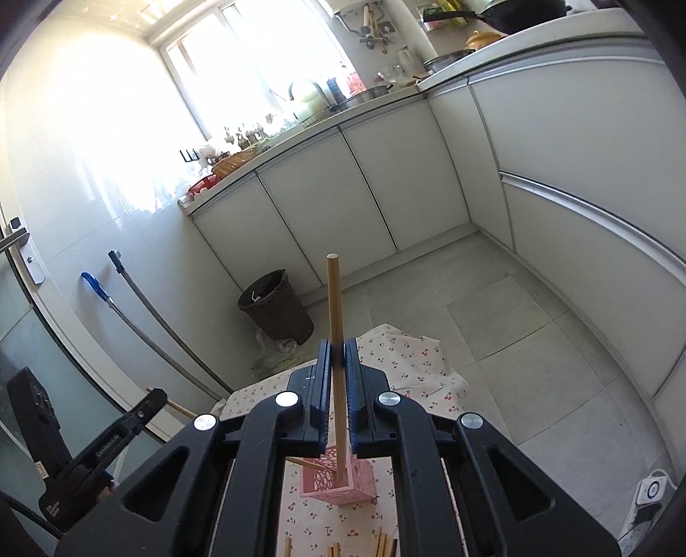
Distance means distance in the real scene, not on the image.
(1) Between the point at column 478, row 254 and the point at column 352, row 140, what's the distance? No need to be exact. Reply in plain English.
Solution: Best guess: 0.74 meters.
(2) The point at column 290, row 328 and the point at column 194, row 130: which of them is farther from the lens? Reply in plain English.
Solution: That's the point at column 194, row 130.
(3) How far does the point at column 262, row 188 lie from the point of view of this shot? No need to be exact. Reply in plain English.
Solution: Roughly 1.06 meters.
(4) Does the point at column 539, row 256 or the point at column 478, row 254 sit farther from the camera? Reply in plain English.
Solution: It would be the point at column 478, row 254.
